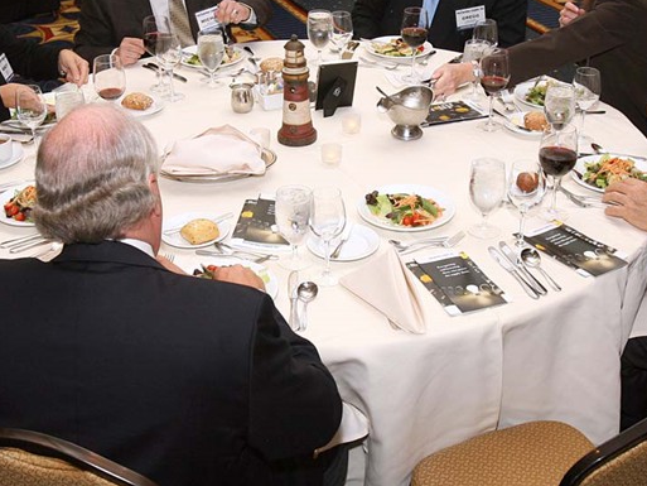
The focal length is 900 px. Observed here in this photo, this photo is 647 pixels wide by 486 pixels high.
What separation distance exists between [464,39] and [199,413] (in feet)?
9.46

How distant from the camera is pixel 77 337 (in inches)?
59.0

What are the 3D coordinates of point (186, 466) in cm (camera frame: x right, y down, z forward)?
(-24, 39, 159)

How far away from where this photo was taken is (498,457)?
2101mm

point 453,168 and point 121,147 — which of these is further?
point 453,168

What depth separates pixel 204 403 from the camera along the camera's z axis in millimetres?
1532

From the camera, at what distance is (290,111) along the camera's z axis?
8.72 feet

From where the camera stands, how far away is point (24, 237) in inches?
89.1

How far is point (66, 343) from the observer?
4.94ft

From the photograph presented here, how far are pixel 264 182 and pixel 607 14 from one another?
1.47m

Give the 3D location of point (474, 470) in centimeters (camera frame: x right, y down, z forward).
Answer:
(34, 51, 206)

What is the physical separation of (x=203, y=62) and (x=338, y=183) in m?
0.91

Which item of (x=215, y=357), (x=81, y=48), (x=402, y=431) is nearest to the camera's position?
(x=215, y=357)

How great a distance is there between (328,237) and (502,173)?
447mm

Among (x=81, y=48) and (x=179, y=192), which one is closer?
(x=179, y=192)

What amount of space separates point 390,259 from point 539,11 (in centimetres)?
527

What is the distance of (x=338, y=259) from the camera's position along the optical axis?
213cm

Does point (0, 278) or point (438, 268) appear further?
point (438, 268)

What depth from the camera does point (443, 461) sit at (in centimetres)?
209

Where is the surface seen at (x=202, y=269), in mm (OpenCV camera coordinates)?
(-281, 60, 2082)

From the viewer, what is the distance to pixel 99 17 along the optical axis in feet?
12.3

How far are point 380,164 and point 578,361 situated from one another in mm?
797

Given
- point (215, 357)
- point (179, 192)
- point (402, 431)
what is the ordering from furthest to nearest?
1. point (179, 192)
2. point (402, 431)
3. point (215, 357)
